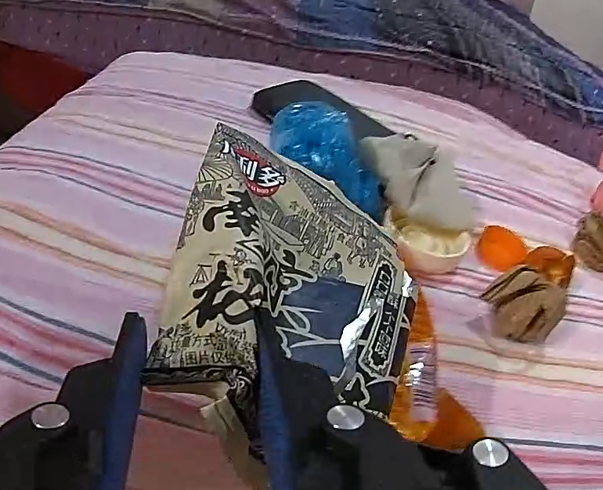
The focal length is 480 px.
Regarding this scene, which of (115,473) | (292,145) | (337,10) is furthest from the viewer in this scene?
(337,10)

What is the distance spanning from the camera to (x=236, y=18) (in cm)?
86.8

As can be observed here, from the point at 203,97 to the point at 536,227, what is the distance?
0.317m

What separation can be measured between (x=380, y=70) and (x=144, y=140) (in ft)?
2.160

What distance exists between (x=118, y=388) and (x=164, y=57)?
1.554 feet

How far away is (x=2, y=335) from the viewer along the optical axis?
18.7 centimetres

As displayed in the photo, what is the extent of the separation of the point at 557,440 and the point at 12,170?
14.61 inches

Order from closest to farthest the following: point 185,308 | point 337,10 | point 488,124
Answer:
point 185,308, point 488,124, point 337,10

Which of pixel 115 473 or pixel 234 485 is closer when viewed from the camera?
pixel 115 473

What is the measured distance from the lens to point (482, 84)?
87.4 cm

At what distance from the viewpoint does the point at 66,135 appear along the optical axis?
32.5 centimetres

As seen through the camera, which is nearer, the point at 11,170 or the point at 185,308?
the point at 185,308

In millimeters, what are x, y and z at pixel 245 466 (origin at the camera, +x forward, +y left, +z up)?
(106, 11, -53)

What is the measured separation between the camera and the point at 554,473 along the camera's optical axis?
0.202 meters

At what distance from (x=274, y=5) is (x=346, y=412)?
0.966 m

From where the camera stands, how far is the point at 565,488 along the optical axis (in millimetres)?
196

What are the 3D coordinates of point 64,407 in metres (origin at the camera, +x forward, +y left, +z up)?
(0.074, 0.040, -0.030)

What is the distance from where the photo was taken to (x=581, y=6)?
6.078 ft

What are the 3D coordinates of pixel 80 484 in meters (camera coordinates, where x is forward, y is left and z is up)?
(0.061, 0.031, -0.037)

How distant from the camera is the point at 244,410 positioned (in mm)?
104

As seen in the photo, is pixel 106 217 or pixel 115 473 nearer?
pixel 115 473

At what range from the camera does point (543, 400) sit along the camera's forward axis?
0.240 m

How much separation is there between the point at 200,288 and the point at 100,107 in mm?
316
